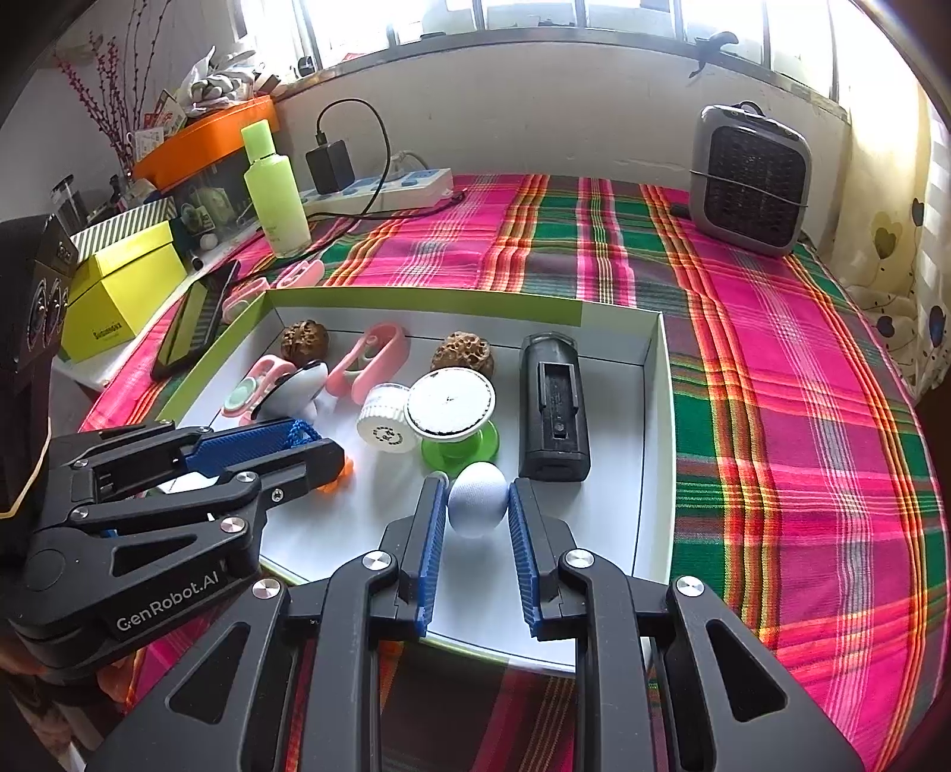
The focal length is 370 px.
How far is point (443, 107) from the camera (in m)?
0.413
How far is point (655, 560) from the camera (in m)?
0.093
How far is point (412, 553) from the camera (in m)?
0.081
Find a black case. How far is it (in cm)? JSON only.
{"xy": [553, 409], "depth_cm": 13.8}
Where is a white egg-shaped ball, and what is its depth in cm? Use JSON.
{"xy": [476, 500], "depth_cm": 11.0}
